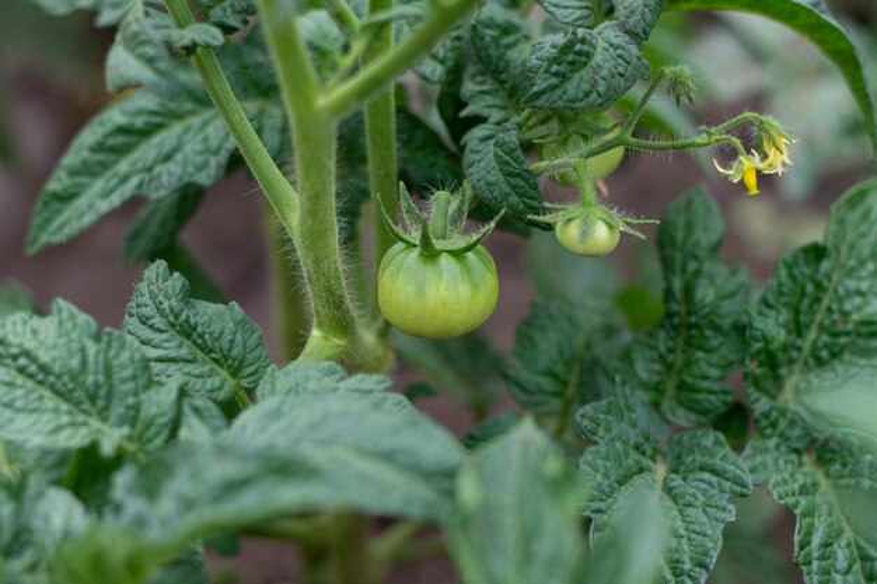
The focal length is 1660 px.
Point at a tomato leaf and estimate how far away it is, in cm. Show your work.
Location: (150, 150)
Edge pixels: (32, 217), (273, 86)
Apparent size = sqrt((273 - 32)**2 + (217 - 86)**2) = 274 px
Actual size ~ 9.8 cm
Depth = focal length * actual size / apparent size = 1660 * 9.8 / 274 = 59.4 cm
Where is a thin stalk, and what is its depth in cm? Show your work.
Location: (639, 146)
Edge pixels: (530, 168), (734, 137)
Apparent size = sqrt((734 - 530)**2 + (168 - 137)**2) = 206 px
Actual size ~ 6.3 cm
Depth = focal length * actual size / apparent size = 1660 * 6.3 / 206 = 50.8 cm
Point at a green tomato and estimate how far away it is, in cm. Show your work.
Location: (437, 290)
Edge pixels: (378, 289), (498, 292)
Apparent size = sqrt((498 - 378)**2 + (292 - 289)**2) = 120 px
Actual size ~ 3.5 cm
Depth = focal length * actual size / apparent size = 1660 * 3.5 / 120 = 48.4 cm
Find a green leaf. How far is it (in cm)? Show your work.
Location: (292, 465)
Edge pixels: (115, 499), (451, 437)
Apparent size = sqrt((451 - 115)**2 + (499 - 437)**2) = 342 px
Actual size ~ 8.1 cm
Depth = focal length * actual size / apparent size = 1660 * 8.1 / 342 = 39.3 cm
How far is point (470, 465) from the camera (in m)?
0.392
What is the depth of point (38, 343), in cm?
46.2
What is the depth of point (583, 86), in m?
0.491
